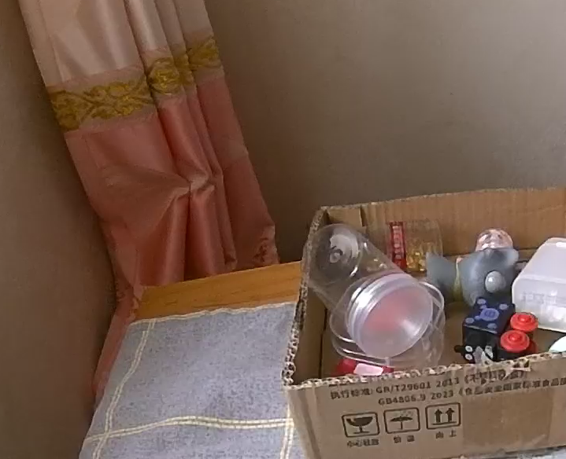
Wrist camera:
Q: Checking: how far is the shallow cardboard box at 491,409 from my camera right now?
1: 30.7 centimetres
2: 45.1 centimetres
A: 1: 30.7 centimetres
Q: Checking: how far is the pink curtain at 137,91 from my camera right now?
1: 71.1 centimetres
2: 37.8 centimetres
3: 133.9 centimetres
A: 1: 71.1 centimetres
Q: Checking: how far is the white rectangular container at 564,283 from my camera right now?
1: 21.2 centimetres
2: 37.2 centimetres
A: 2: 37.2 centimetres
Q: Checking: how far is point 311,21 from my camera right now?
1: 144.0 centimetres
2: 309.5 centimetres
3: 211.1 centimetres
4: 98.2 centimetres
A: 4: 98.2 centimetres
